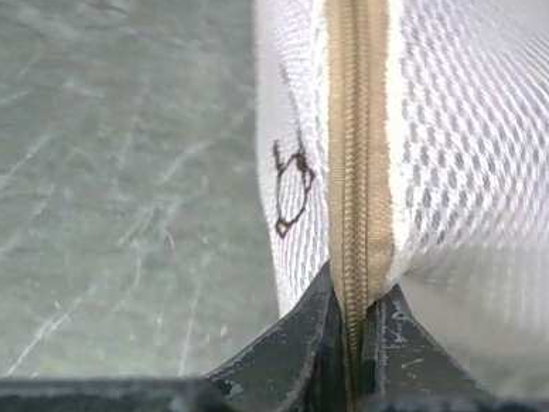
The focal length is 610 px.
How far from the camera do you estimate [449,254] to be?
0.13 meters

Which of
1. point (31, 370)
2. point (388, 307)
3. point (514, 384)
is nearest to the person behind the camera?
point (388, 307)

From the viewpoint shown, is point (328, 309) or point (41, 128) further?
point (41, 128)

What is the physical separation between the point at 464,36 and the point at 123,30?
437 mm

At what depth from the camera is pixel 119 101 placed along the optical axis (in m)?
0.52

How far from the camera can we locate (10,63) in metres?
0.53

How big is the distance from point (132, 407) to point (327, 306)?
0.08m

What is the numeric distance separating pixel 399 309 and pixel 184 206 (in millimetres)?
408

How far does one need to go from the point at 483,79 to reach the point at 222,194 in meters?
0.38

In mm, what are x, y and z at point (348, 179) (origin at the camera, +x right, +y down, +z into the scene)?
(15, -5, 119)

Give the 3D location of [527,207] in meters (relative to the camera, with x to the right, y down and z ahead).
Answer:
(0.059, 0.000, 0.135)

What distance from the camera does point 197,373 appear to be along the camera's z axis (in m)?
0.49

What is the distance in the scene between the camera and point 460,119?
0.419 feet

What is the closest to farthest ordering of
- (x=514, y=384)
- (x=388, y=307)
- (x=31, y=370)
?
(x=388, y=307) → (x=514, y=384) → (x=31, y=370)

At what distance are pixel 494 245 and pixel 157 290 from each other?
1.292ft

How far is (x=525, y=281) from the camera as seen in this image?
142 mm

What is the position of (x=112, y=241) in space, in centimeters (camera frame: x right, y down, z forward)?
(-12.2, 2.7, 50.4)

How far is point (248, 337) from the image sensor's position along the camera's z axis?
0.49 metres

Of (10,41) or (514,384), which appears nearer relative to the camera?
(514,384)

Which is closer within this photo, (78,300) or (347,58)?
(347,58)

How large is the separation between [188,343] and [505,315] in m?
0.37

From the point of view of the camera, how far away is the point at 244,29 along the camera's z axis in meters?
0.52

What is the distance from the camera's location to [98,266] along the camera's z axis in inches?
19.78
